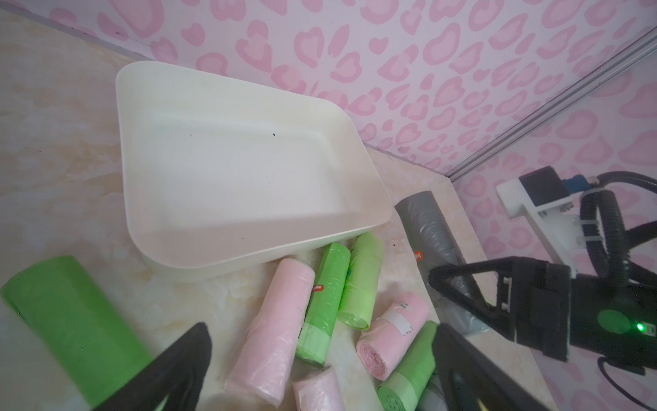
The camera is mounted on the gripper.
Estimate the distance between the fingertips and the light green roll at <359, 294>.
(A) 11 cm
(B) 24 cm
(B)
